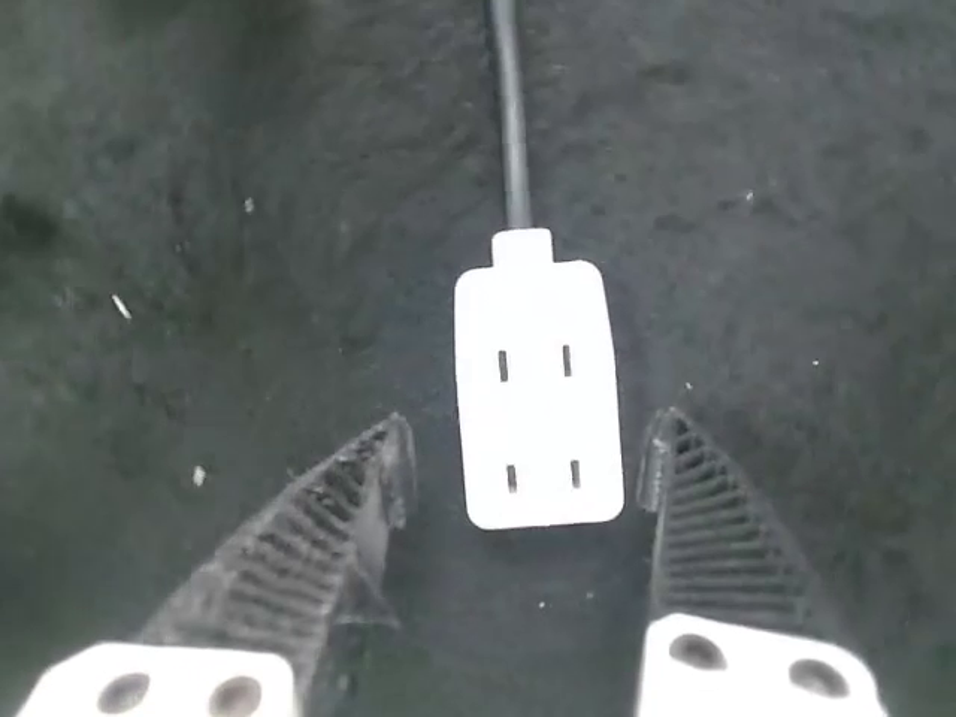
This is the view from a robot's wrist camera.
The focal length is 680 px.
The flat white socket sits 5in from the camera.
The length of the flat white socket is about 2in.
